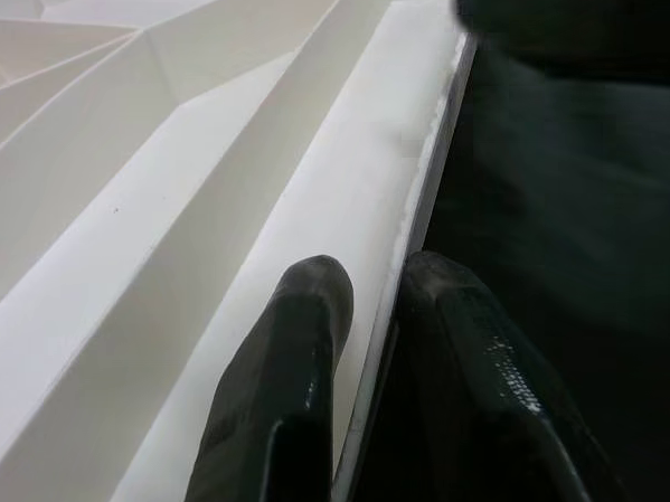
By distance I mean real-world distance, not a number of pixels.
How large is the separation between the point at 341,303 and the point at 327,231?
69mm

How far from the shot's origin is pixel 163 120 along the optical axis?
0.196 m

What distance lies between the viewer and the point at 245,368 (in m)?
0.066

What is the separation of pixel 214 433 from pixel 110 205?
134 mm

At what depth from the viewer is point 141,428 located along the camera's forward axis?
11.1 centimetres

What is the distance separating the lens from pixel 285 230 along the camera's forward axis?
0.152 m

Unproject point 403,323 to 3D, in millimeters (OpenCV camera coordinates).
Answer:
(14, 14, 90)

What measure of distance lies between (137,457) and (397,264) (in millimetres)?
79

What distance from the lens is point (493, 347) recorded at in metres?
0.062

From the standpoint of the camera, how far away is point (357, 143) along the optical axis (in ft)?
0.577

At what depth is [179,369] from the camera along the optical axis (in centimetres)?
12.0

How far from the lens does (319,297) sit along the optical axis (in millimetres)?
72

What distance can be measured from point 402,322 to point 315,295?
0.025 metres

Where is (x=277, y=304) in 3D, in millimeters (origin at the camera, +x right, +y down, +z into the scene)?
(-9, 9, 72)

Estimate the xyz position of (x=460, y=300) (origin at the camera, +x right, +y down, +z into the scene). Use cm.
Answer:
(2.0, 0.8, 7.1)

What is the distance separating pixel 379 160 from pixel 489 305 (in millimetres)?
110

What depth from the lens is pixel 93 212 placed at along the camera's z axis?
0.551ft
